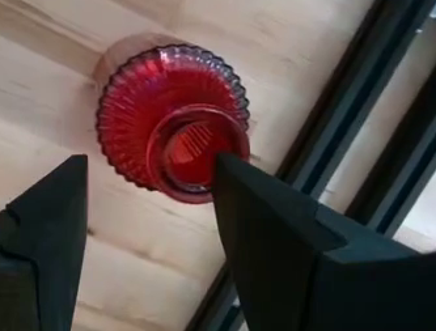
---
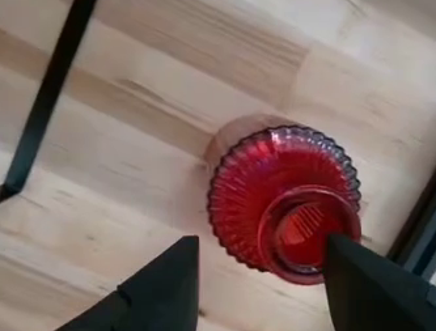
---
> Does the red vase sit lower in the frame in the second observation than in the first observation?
yes
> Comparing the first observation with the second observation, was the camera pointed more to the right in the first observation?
yes
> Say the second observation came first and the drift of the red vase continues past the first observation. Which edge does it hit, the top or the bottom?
the top
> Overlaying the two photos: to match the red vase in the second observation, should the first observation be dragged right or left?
right
